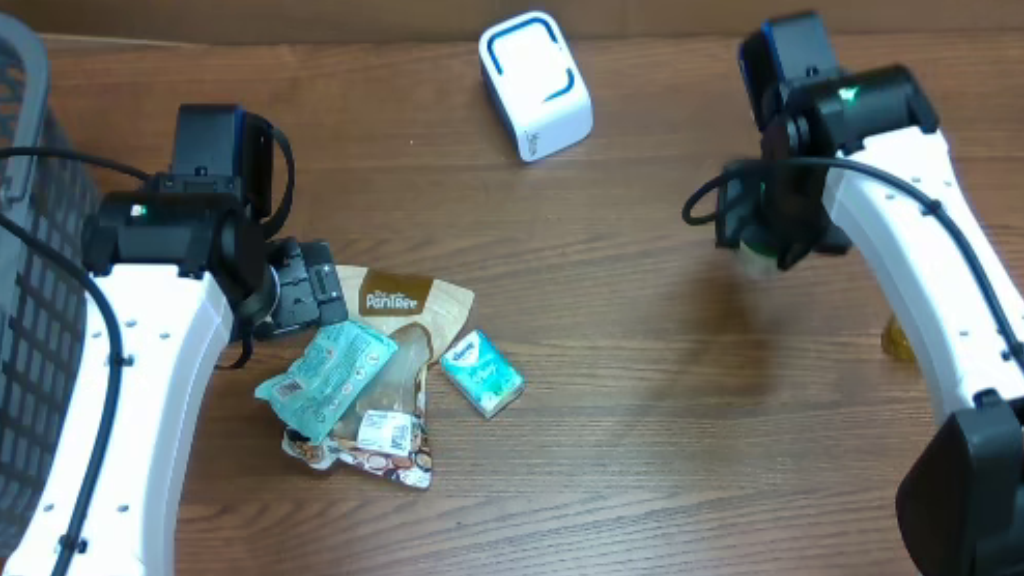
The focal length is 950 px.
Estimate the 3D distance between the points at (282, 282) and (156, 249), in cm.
19.8
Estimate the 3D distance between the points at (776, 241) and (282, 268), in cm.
37.7
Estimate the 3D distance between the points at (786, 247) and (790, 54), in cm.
16.8
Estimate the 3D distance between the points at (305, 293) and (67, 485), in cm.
28.9
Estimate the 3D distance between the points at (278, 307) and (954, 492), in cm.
46.8
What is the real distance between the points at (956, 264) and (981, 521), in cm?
13.5
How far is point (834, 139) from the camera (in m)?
0.55
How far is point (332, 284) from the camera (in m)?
0.72
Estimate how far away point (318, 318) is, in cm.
69.8
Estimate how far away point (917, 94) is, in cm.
55.9
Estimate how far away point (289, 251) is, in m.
0.70
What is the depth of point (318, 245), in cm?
73.1
